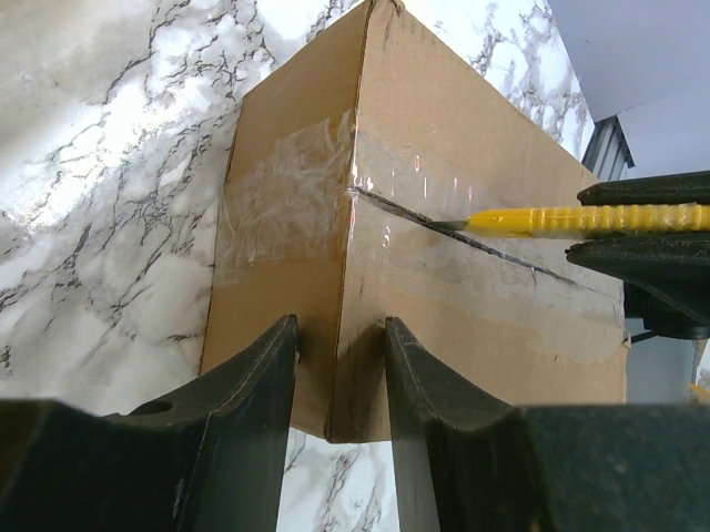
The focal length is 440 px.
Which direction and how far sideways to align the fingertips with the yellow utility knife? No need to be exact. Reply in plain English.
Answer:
For the yellow utility knife: 7 centimeters to the right.
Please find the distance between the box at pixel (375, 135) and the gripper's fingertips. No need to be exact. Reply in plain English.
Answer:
Distance is 7 centimeters.
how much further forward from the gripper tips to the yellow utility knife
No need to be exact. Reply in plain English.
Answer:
It's 3 centimeters.
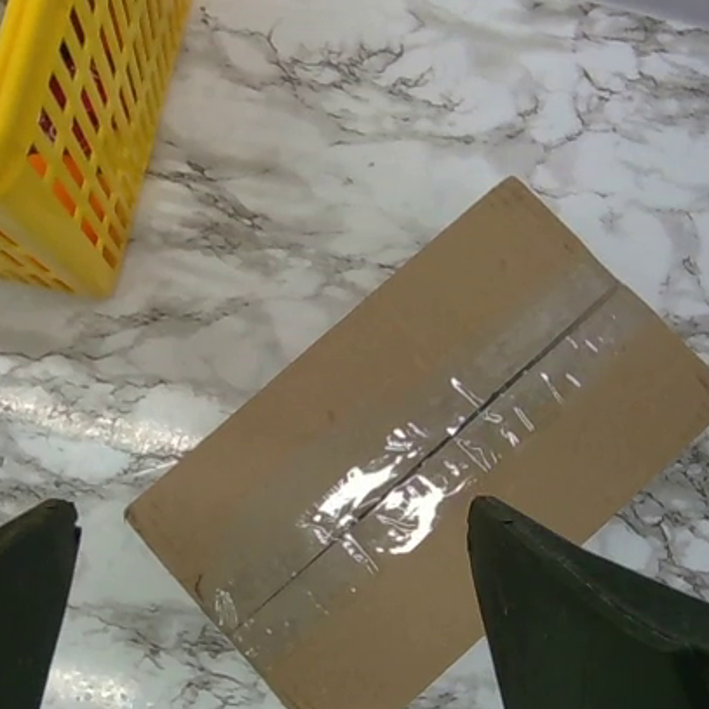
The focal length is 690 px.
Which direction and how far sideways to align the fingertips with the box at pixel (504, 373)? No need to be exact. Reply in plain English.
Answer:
For the box: 11 centimeters to the right.
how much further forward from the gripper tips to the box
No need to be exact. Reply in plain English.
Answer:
It's 16 centimeters.
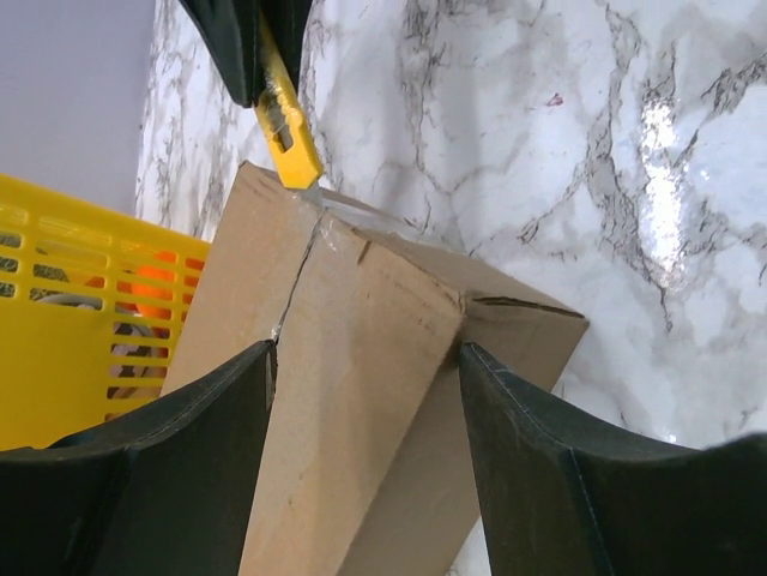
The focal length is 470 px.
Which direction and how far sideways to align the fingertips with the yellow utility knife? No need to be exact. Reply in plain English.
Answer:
For the yellow utility knife: 4 centimeters to the left.
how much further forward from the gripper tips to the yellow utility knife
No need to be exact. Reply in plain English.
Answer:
It's 10 centimeters.
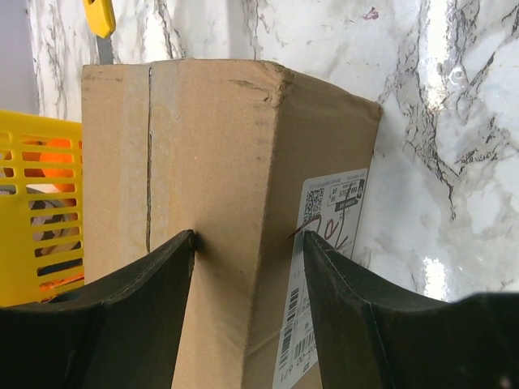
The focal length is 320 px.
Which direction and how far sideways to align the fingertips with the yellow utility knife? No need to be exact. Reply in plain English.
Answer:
For the yellow utility knife: 9 centimeters to the left.
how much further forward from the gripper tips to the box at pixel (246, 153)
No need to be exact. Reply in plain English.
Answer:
It's 1 centimeter.
